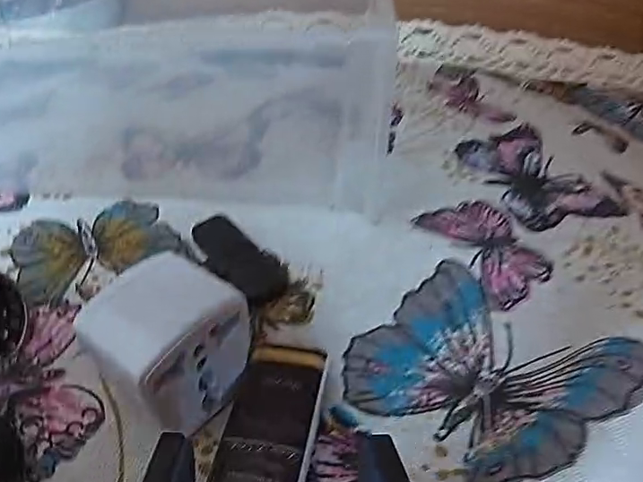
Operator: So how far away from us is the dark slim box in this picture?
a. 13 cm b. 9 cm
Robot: a
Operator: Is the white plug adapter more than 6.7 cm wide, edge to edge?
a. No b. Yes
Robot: a
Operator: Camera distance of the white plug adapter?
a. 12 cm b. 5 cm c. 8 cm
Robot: a
